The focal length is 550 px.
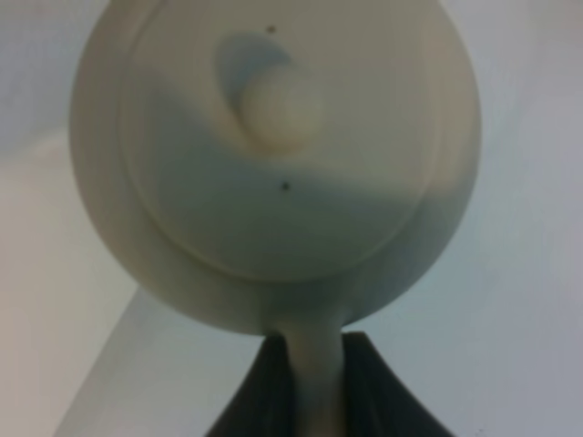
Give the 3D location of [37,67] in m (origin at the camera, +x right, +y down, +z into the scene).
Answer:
(-0.095, -0.056, 0.209)

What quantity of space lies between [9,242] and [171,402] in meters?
0.141

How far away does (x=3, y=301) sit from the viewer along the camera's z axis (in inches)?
10.78

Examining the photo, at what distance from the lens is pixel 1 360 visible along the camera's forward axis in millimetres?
291

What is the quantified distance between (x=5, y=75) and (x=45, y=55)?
0.017 metres

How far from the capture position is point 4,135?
216 millimetres

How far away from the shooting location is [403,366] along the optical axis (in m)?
0.338

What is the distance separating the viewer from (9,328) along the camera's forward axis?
0.283 m

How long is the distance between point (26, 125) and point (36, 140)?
0.42 inches

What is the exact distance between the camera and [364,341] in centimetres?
11.1

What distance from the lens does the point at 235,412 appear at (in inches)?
3.41

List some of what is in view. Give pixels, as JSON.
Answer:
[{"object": "brown teapot", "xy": [274, 182]}]

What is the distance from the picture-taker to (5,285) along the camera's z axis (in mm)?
269

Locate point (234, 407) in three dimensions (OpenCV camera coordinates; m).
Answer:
(-0.009, 0.030, 0.088)
